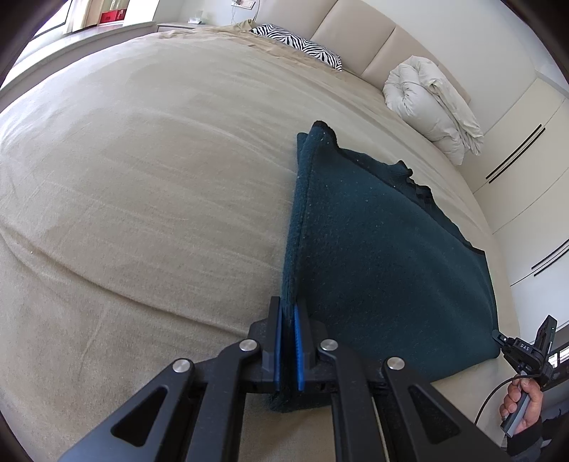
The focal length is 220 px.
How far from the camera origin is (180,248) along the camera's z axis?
108mm

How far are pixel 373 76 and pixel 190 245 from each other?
171.6 centimetres

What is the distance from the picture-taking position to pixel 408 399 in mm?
45

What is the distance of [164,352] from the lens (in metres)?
0.08

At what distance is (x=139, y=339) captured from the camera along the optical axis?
0.251ft

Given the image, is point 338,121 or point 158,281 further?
point 338,121

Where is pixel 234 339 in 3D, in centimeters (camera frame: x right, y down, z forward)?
(-2.4, 4.7, 9.8)

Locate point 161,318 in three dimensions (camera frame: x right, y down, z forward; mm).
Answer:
(-58, 35, 87)

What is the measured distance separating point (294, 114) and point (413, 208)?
19.6 centimetres

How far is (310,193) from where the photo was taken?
0.555 ft

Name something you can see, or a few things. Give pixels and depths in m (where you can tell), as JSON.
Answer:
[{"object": "padded headboard", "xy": [359, 36]}, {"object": "rolled white duvet", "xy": [427, 102], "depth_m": 0.755}, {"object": "beige bed", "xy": [141, 198], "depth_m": 0.109}, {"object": "dark teal knitted garment", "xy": [383, 248], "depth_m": 0.176}, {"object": "zebra pillow", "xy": [299, 43]}]

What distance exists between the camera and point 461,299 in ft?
0.68

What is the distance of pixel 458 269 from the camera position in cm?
23.0

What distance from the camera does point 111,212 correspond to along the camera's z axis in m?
0.10

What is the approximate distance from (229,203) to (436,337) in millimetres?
220

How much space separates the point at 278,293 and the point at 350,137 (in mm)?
284

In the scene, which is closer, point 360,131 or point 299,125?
point 299,125

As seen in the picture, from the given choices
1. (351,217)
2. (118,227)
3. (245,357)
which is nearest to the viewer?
(245,357)
